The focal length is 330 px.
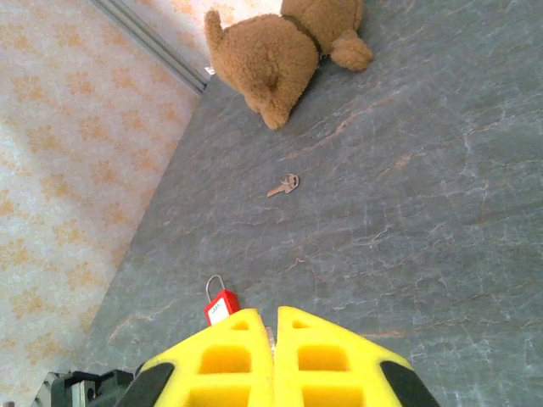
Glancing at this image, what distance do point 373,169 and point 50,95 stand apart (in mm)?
643

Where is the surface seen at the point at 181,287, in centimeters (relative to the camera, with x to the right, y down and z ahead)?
(-13.6, 12.7, 48.6)

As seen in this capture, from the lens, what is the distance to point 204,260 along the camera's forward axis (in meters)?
0.48

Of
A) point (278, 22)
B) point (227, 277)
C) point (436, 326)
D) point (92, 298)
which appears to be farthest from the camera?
point (92, 298)

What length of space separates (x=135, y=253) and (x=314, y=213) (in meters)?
0.41

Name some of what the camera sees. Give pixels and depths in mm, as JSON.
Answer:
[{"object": "loose key", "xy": [284, 185], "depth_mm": 443}]

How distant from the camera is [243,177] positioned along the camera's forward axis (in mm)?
519

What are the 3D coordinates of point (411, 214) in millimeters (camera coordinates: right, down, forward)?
(127, 12, 308)

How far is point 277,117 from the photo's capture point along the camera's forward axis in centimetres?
49.9

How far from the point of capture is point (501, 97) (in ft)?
1.00

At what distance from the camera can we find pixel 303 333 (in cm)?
7.6

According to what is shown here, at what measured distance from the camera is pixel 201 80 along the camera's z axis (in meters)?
0.87

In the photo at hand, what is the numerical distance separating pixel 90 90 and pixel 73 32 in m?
0.12

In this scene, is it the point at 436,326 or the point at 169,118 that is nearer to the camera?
the point at 436,326

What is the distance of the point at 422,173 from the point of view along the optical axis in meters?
0.32

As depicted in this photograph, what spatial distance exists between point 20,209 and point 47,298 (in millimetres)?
178

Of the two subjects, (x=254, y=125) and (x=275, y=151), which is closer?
(x=275, y=151)

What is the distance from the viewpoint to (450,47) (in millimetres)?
372
